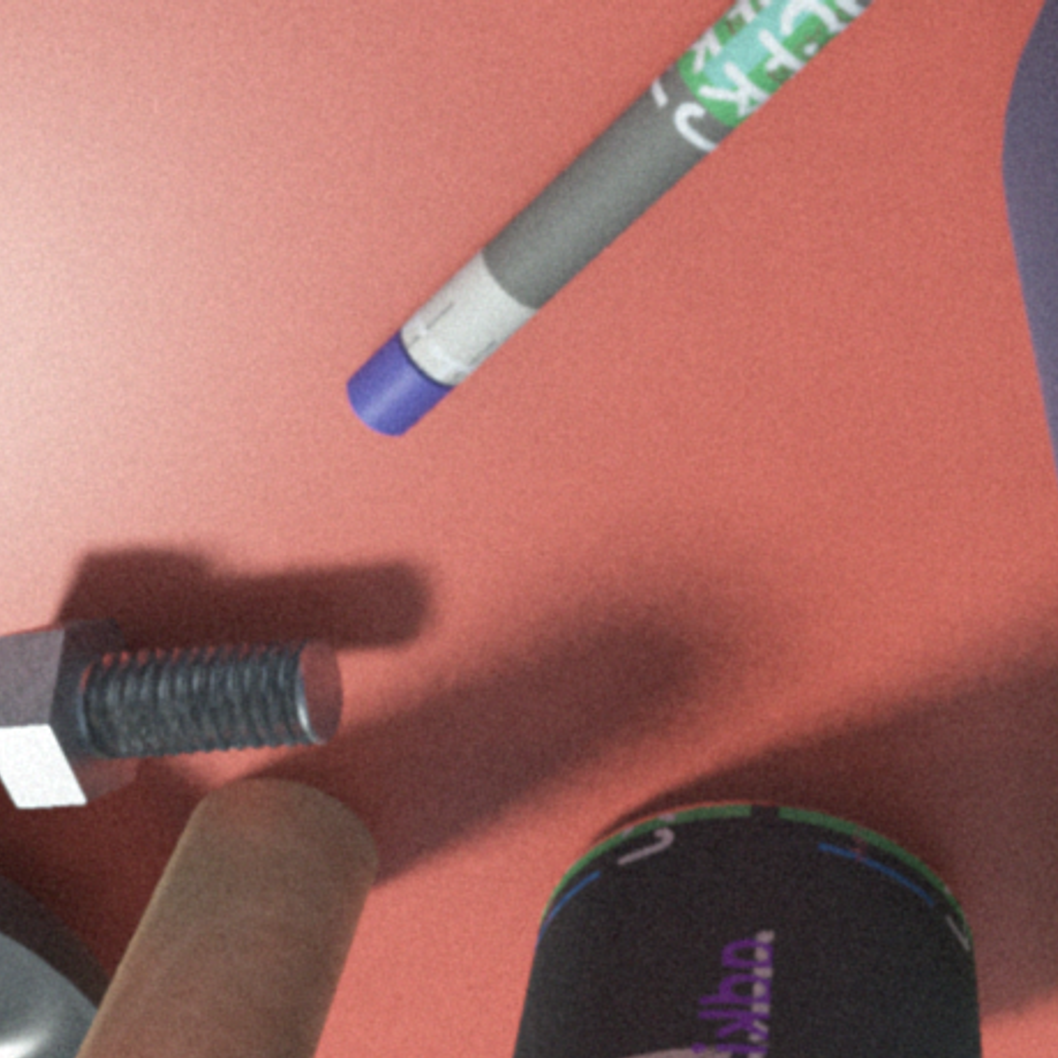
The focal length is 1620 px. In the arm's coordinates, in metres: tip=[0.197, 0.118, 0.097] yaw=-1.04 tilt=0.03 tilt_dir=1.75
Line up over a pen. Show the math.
Pen: pixel (593, 203)
Spot straight below the gripper: (733, 133)
Offset right in the image ~ -0.016 m
Offset up in the image ~ -0.005 m
Image right, in the arm's axes = (cos(yaw), sin(yaw)) = (cos(-1.04), sin(-1.04)) = (0.506, -0.862)
Image up, in the arm's axes = (-sin(yaw), cos(yaw)) = (0.862, 0.506)
Move = offset right * image right + offset up * image up = -0.016 * (0.506, -0.862) + (-0.005) * (0.862, 0.506) = (-0.012, 0.011) m
Target = tip + move = (0.197, 0.118) + (-0.012, 0.011) = (0.185, 0.129) m
Distance to move = sqrt((-0.012)**2 + 0.011**2) = 0.016 m
Lined up before moving (within 0.02 m)? 0.016 < 0.02, so yes
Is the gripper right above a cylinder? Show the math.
Cylinder: pixel (233, 957)
Spot straight below the gripper: (733, 133)
Offset right in the image ~ -0.070 m
Offset up in the image ~ -0.110 m
Image right, in the arm's axes = (cos(yaw), sin(yaw)) = (cos(-1.04), sin(-1.04)) = (0.506, -0.862)
Image up, in the arm's axes = (-sin(yaw), cos(yaw)) = (0.862, 0.506)
Move = offset right * image right + offset up * image up = -0.070 * (0.506, -0.862) + (-0.110) * (0.862, 0.506) = (-0.130, 0.005) m
Target = tip + move = (0.197, 0.118) + (-0.130, 0.005) = (0.067, 0.123) m
Distance to move = sqrt((-0.130)**2 + 0.005**2) = 0.130 m
Lined up (within 0.02 m)? 0.130 >= 0.02, so no
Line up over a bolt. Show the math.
Bolt: pixel (127, 706)
Spot straight below the gripper: (733, 133)
Offset right in the image ~ -0.086 m
Offset up in the image ~ -0.079 m
Image right, in the arm's axes = (cos(yaw), sin(yaw)) = (cos(-1.04), sin(-1.04)) = (0.506, -0.862)
Image up, in the arm's axes = (-sin(yaw), cos(yaw)) = (0.862, 0.506)
Move = offset right * image right + offset up * image up = -0.086 * (0.506, -0.862) + (-0.079) * (0.862, 0.506) = (-0.112, 0.034) m
Target = tip + move = (0.197, 0.118) + (-0.112, 0.034) = (0.085, 0.152) m
Distance to move = sqrt((-0.112)**2 + 0.034**2) = 0.117 m
Lined up before moving (within 0.02 m)? 0.117 >= 0.02, so no
